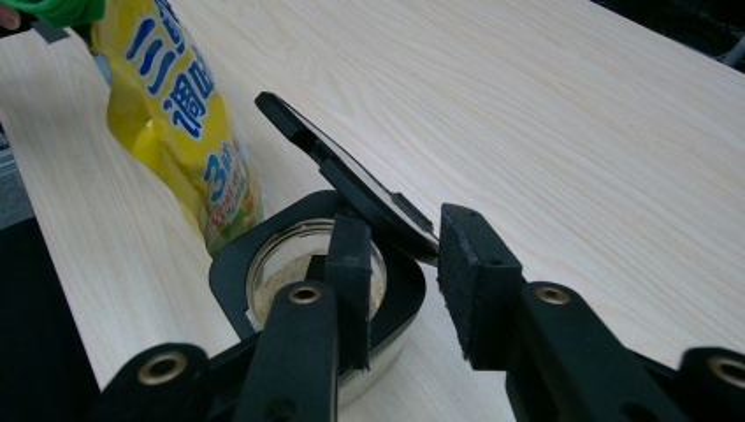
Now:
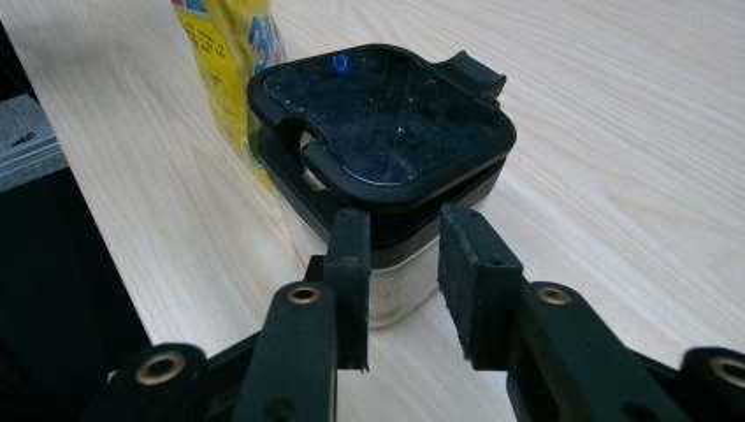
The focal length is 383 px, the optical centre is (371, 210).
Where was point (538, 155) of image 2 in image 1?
hidden
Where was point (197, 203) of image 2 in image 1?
[165, 282]
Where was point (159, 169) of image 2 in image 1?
[130, 245]
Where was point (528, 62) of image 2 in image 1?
[484, 138]
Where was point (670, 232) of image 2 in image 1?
hidden
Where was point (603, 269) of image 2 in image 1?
hidden
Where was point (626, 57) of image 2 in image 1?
[575, 135]
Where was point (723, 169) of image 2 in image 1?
[646, 257]
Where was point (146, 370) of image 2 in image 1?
on the gripper
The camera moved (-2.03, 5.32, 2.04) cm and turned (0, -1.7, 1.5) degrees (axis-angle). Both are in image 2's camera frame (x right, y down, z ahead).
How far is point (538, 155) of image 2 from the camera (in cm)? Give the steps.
In image 1: hidden, so can't triangulate
Depth: about 24.4 cm
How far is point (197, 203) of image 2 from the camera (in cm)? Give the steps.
In image 1: (165, 282)
Lens distortion: small
Corrected for the turn = (165, 282) rotated by (0, 1.7, -1.5) degrees = (181, 286)
Disparity in y = 286 - 203 = 83 px
Pixels from centre = 286 - 210 = 76 px
Depth = (focal length * move down - pixels from centre * move ahead) / disparity = (383 * 5.32 - 76 * 2.04) / 83 = (2037.56 - 155.04) / 83 = 1882.52 / 83 = 22.7 cm
